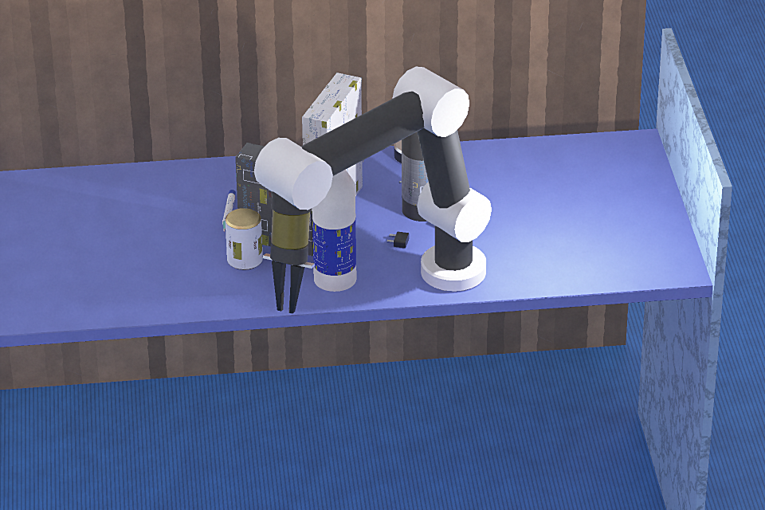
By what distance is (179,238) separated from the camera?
5649 millimetres

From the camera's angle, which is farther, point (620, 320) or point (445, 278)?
point (620, 320)

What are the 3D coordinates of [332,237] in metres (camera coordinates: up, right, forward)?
(0.035, -0.101, 5.415)

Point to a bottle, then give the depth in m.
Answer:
[335, 236], 5.413 m

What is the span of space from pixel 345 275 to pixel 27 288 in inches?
25.77

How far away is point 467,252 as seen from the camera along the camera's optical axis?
17.972 ft

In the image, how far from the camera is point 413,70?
17.202ft

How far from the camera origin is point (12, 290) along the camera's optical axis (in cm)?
550.3

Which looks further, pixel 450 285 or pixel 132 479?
pixel 132 479

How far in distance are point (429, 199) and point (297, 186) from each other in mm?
449

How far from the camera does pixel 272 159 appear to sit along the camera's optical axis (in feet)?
16.70

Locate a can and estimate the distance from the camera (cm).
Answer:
(244,238), 550.5 cm

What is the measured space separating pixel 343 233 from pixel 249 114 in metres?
0.84

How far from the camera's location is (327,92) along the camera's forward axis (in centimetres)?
559.4

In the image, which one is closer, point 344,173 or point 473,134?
point 344,173

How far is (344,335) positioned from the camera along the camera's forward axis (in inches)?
259.01

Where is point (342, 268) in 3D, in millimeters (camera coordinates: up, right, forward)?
(-28, -82, 5464)

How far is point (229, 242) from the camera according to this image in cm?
553.0

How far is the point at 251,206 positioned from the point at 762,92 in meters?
2.50
